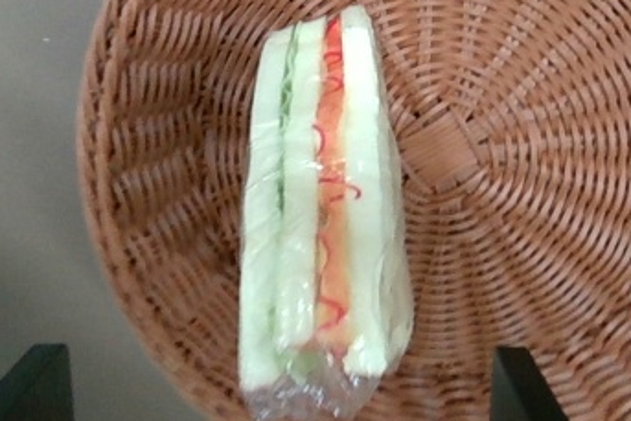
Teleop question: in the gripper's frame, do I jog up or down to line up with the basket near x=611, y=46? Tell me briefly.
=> The gripper should go up.
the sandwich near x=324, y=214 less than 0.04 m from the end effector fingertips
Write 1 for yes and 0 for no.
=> 0
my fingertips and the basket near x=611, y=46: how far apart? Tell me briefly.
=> That's about 0.204 m.
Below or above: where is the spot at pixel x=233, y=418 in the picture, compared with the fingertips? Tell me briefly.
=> The spot at pixel x=233, y=418 appears below the fingertips in the picture.
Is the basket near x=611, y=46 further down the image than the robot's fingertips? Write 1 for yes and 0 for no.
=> 0.
